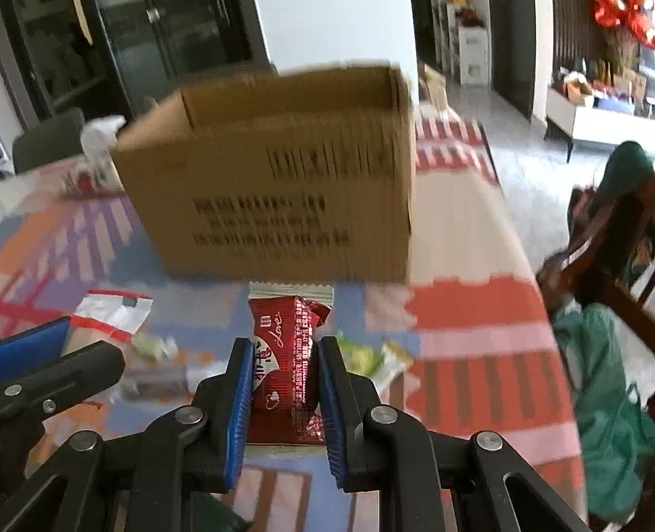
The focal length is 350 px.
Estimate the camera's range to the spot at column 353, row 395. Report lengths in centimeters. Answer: approximately 8.4 centimeters
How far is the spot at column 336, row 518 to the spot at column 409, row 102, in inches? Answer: approximately 10.0 inches
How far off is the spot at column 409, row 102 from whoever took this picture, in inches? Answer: approximately 8.0 inches
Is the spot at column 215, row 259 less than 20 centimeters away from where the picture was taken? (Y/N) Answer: N
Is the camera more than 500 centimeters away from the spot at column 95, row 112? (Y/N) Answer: N
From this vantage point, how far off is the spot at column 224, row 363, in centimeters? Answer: approximately 24.8 centimeters
